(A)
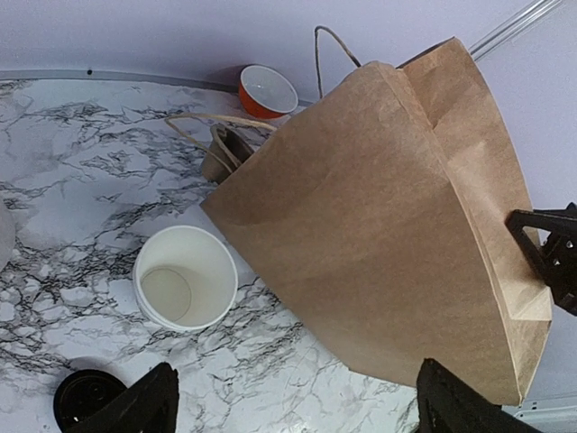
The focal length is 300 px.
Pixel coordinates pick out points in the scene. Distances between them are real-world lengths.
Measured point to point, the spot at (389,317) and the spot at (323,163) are 16 cm apart.
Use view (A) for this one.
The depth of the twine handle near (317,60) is 56 cm.
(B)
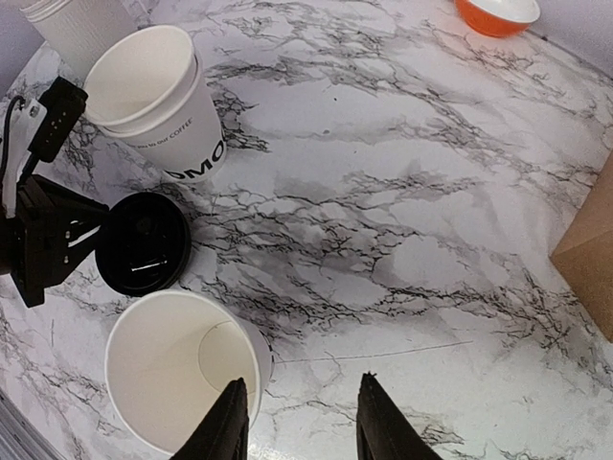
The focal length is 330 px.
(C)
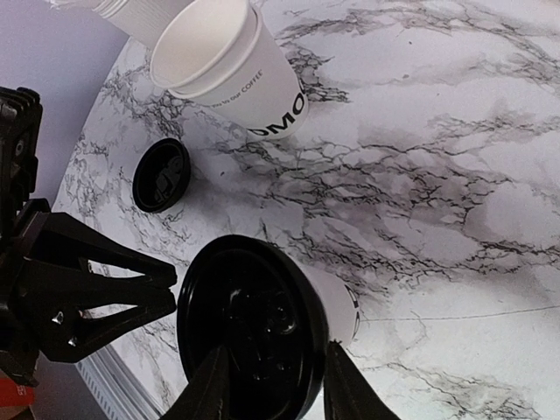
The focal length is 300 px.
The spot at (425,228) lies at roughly 20 cm from the camera.
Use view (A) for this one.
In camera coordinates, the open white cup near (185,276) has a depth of 33 cm.
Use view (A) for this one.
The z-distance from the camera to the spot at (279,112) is 50 cm.
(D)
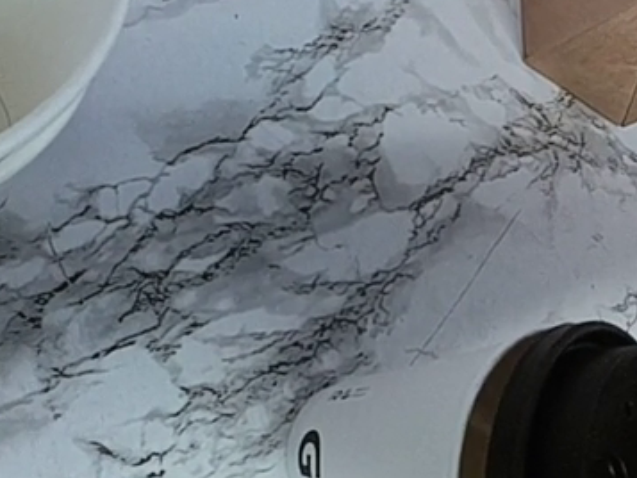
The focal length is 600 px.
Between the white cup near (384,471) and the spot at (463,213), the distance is 18 cm.
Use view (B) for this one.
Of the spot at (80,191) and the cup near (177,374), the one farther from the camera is the spot at (80,191).
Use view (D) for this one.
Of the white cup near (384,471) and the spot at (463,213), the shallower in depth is the white cup near (384,471).
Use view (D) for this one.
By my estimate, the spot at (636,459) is 13 cm from the camera.
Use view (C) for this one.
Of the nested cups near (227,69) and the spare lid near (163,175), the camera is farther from the spare lid.
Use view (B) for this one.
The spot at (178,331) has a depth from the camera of 21 cm.
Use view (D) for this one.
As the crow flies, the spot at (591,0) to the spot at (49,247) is 33 cm.
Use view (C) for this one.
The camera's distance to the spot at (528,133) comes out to 17 cm.
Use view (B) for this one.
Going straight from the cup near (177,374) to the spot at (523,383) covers 28 cm.
